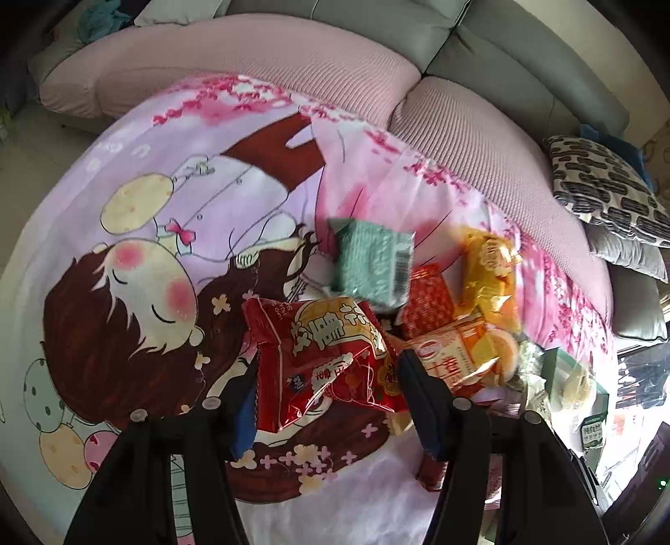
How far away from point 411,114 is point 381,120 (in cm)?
7.2

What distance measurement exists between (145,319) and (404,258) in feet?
0.592

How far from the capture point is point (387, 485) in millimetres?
142

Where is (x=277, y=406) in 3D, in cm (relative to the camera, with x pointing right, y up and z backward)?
(-2.1, -4.3, -8.6)

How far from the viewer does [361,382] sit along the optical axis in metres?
0.102

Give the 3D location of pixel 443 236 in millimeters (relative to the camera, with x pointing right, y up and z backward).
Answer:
(107, 51, -232)

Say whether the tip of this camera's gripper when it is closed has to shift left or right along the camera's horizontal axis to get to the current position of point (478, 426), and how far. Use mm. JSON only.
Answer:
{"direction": "right", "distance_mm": 43}

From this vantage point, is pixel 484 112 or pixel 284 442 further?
pixel 484 112

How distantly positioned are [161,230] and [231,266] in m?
0.061

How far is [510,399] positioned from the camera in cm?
18.3

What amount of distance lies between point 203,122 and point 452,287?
0.957ft

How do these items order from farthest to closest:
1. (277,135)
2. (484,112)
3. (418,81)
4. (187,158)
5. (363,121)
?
(418,81) > (484,112) > (363,121) > (277,135) > (187,158)

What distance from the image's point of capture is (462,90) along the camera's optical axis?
0.495m

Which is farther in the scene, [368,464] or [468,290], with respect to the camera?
[468,290]

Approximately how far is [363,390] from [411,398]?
0.075ft

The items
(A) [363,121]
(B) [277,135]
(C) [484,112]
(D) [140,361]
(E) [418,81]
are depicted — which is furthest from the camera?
(E) [418,81]

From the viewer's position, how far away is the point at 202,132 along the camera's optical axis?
0.190 m

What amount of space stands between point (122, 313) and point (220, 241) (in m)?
0.088

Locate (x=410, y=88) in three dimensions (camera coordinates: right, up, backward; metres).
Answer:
(0.180, 0.469, -0.450)

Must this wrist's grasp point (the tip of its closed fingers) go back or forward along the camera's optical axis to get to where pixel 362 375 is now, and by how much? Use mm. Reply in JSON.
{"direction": "back", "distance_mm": 29}

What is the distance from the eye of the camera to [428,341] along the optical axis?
0.469 feet

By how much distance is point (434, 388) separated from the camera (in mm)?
80

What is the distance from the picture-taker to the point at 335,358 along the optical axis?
9.1 cm

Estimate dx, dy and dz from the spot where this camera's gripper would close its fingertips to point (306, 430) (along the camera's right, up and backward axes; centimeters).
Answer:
(-1.7, -5.6, -1.5)

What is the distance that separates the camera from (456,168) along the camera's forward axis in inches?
12.13

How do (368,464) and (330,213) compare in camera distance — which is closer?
(368,464)

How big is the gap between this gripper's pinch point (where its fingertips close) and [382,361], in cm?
3.4
